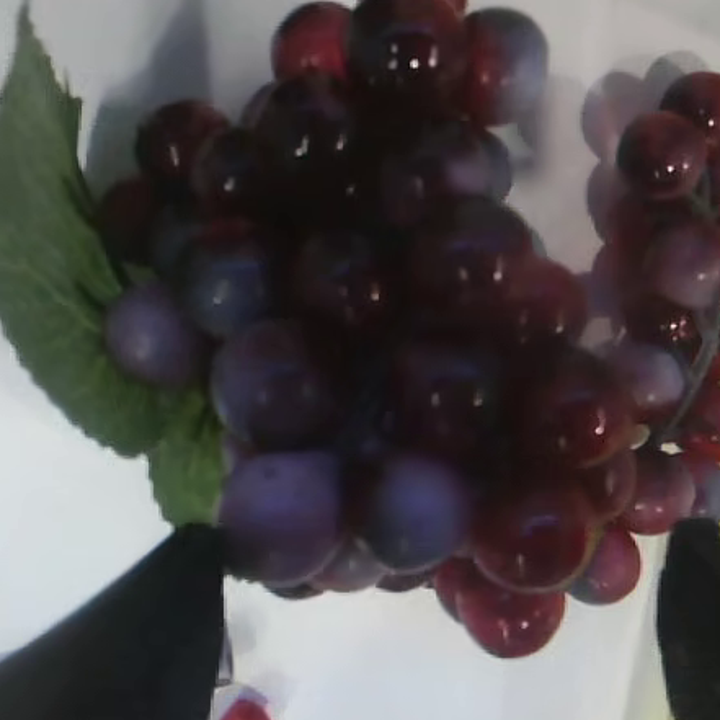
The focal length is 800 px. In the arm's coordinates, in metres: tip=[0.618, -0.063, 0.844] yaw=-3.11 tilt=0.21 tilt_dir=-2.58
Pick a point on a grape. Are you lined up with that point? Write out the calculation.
Grape: at (281, 498)
Going straight down, the gripper lands at: (444, 576)
Gap right in the image ~ -0.024 m
Gap up in the image ~ 0.016 m
Image right, in the arm's axes = (cos(yaw), sin(yaw)) = (cos(-3.11), sin(-3.11)) = (-1.000, -0.032)
Image up, in the arm's axes = (-sin(yaw), cos(yaw)) = (0.032, -1.000)
Move = gap right * image right + gap up * image up = -0.024 * (-1.000, -0.032) + 0.016 * (0.032, -1.000) = (0.025, -0.015) m
Target = tip + move = (0.618, -0.063) + (0.025, -0.015) = (0.643, -0.078) m
Distance to move = sqrt(0.025**2 + (-0.015)**2) = 0.029 m
Lined up (within 0.02 m)? 0.029 >= 0.02, so no
